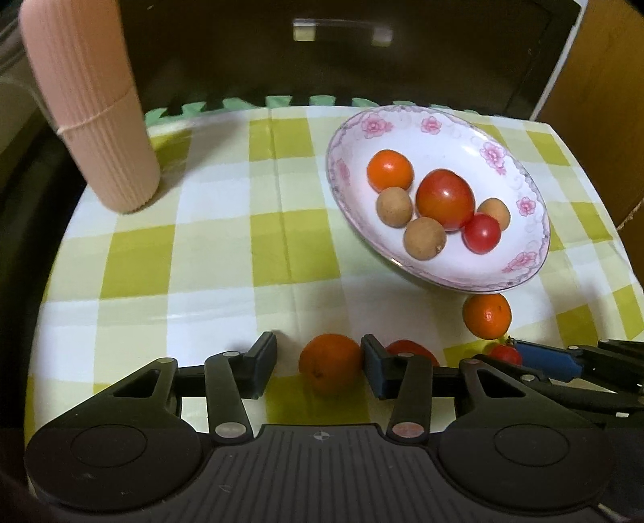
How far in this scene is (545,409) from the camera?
5.6 cm

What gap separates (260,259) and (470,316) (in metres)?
0.141

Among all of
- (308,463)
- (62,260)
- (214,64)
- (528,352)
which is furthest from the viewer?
(214,64)

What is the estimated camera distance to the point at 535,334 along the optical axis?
182 mm

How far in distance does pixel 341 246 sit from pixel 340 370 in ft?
0.298

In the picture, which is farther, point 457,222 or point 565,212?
point 565,212

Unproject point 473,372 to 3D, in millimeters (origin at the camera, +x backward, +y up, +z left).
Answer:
(-85, -32, -49)

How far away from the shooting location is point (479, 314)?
16.9 centimetres

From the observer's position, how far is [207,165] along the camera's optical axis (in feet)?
0.751

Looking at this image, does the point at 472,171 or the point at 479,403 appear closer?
the point at 479,403

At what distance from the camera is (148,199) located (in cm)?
20.4

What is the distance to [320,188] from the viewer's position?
0.225m

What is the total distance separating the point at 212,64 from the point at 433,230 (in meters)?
0.262

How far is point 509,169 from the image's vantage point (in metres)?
0.224

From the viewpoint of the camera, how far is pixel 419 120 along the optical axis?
241 millimetres

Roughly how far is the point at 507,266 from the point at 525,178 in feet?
0.311

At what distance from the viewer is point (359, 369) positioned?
147mm

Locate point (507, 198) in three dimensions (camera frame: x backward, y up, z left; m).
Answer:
(-0.223, 0.065, -0.164)

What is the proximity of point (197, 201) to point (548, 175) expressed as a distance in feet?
1.208

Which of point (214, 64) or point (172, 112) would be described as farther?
point (172, 112)

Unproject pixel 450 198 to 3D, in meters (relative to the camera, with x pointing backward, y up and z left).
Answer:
(-0.179, 0.048, -0.083)

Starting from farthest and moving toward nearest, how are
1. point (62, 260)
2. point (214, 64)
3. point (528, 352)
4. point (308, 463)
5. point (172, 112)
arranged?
point (172, 112), point (214, 64), point (62, 260), point (528, 352), point (308, 463)

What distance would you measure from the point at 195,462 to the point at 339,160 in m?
0.199
